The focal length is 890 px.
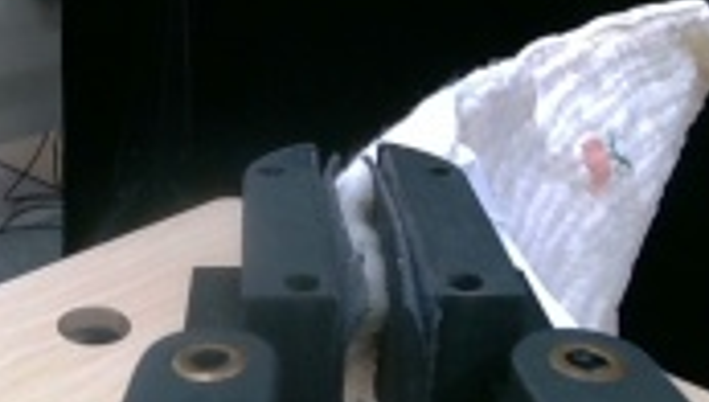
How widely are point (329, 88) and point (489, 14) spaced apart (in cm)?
29.2

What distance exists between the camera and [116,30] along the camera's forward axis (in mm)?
1461

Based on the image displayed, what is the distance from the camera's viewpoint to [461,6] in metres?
1.262

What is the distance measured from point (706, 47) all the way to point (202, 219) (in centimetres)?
53.2

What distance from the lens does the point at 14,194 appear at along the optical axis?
2176 mm

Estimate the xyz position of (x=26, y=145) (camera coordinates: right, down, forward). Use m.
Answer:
(-0.860, -0.144, 2.249)

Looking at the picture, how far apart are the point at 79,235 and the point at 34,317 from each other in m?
1.059

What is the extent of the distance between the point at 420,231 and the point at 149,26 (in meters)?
1.462

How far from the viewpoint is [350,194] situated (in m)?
0.109

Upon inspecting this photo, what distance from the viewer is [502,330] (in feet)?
0.262

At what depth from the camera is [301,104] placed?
1446 mm

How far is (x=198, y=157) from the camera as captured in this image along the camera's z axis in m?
1.595

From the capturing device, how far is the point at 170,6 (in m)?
1.453

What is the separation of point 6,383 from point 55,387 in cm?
2.9

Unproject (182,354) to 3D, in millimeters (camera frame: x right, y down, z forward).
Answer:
(-14, 12, 72)

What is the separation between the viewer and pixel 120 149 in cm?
156.4

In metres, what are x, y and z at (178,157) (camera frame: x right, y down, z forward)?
(-0.317, -0.077, 1.561)

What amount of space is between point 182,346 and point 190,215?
0.708 metres
